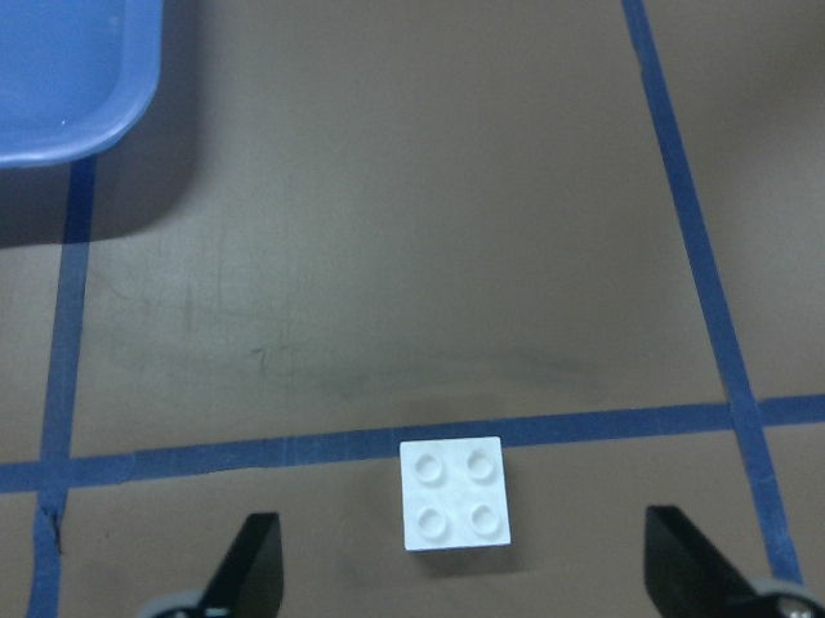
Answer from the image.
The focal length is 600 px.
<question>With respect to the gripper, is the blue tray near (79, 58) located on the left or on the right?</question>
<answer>The side of the gripper that the blue tray near (79, 58) is on is the left.</answer>
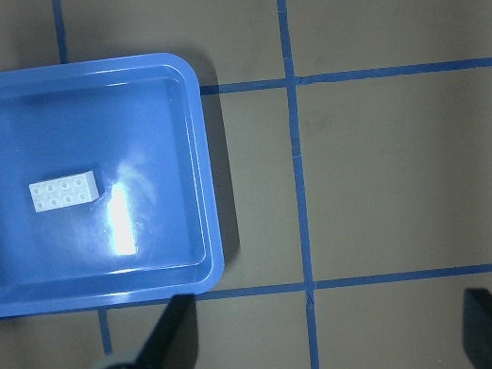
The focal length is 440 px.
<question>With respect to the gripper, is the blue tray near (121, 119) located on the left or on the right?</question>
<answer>The side of the gripper that the blue tray near (121, 119) is on is the left.</answer>
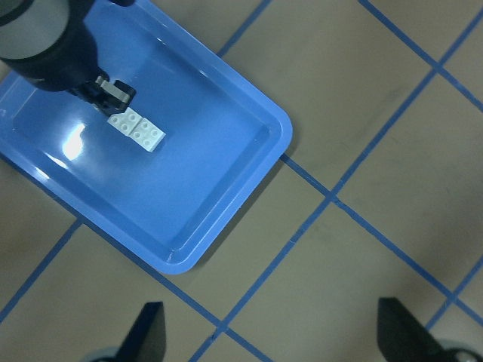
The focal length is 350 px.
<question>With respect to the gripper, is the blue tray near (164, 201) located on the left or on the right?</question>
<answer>The side of the gripper that the blue tray near (164, 201) is on is the left.</answer>
